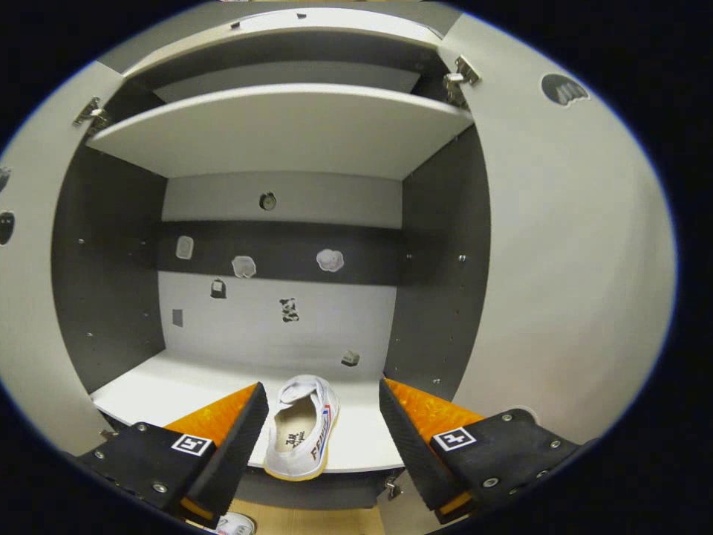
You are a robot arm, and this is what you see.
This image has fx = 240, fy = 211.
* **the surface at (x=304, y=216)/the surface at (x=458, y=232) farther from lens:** the surface at (x=304, y=216)
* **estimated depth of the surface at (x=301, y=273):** 44.0 centimetres
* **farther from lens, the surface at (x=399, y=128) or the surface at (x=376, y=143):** the surface at (x=376, y=143)
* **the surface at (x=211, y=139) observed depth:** 24.6 centimetres
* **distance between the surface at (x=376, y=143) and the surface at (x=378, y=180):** 14.8 centimetres
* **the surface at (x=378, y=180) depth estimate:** 45.4 centimetres
